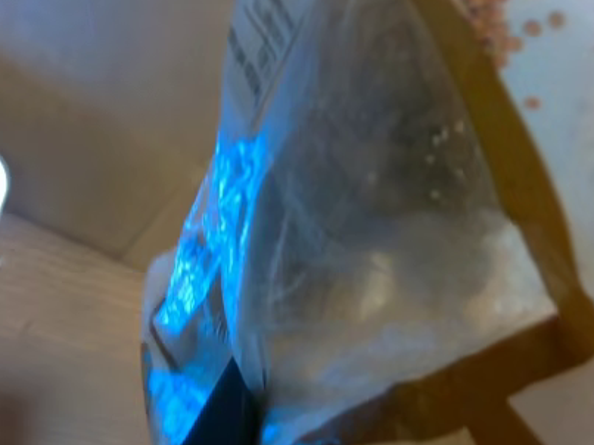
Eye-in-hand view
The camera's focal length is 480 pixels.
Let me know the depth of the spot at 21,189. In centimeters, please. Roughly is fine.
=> Its depth is about 32 centimeters.
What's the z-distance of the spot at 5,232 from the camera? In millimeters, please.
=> 312 millimeters.
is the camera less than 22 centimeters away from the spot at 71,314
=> no
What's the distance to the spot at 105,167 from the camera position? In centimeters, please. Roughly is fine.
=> 31 centimeters, roughly.
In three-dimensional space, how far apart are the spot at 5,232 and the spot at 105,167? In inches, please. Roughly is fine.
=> Straight line: 3 inches.
